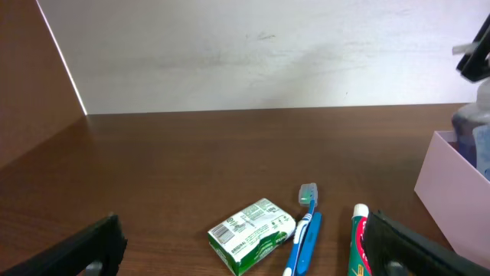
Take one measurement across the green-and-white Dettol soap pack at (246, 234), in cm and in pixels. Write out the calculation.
Actual span ~ 8.5 cm
Edge pixels: (219, 256), (280, 209)
Span in the image = sqrt((280 - 219)**2 + (256 - 209)**2) = 77 px
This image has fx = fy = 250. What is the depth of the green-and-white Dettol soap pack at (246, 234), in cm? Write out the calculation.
Depth = focal length * actual span / span in the image = 250 * 8.5 / 77 = 27.6 cm
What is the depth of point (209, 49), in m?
0.58
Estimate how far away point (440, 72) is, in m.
0.54
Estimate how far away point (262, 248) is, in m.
0.26
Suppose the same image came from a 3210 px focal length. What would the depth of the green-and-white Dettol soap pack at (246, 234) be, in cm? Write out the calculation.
Depth = focal length * actual span / span in the image = 3210 * 8.5 / 77 = 354.4 cm
